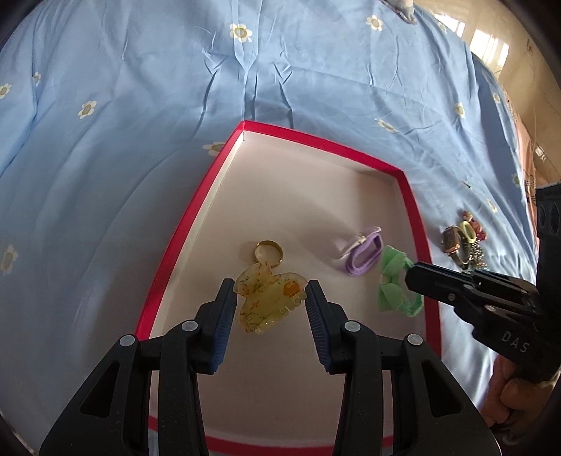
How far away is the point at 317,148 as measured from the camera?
0.239 m

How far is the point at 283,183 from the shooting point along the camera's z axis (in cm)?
21.4

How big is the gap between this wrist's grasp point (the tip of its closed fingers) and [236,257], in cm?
4.3

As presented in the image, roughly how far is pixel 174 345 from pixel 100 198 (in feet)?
0.663

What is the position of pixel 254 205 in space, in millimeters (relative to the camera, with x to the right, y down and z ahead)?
(-15, -23, 193)

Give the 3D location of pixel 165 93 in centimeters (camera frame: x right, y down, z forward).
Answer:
(-18.5, -24.1, 29.1)

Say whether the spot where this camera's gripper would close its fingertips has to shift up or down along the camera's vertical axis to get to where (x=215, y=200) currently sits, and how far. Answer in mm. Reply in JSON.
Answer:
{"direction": "up", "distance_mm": 62}

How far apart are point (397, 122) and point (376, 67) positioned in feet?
0.470

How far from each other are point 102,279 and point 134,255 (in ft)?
0.105

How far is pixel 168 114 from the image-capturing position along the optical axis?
0.281 m

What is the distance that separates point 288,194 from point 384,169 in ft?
0.455

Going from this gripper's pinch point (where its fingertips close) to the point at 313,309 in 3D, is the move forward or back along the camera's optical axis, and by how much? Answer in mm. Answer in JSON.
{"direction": "back", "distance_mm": 34}

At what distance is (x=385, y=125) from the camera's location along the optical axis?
13.23 inches

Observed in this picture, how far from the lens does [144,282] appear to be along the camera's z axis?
5.07 inches

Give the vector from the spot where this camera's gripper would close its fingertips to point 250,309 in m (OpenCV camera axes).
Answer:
(-0.010, 0.007, -0.021)

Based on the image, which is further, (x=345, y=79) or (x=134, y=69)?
(x=345, y=79)

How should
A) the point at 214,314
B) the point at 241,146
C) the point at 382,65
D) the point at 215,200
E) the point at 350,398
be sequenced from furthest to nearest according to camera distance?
the point at 382,65 → the point at 241,146 → the point at 215,200 → the point at 214,314 → the point at 350,398

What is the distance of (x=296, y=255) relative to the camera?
0.173 m

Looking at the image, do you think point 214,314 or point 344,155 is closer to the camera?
point 214,314

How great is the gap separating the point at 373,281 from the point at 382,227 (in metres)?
0.066

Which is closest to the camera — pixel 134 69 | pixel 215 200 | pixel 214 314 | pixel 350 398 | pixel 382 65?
pixel 350 398

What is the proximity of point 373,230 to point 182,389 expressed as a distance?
17.7 centimetres

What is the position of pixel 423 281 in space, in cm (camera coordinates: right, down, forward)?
(10.1, 3.3, 11.4)

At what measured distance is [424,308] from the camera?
148 mm

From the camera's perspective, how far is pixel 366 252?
0.176 metres

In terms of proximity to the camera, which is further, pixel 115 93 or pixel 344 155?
pixel 115 93

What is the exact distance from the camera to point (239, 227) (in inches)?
6.99
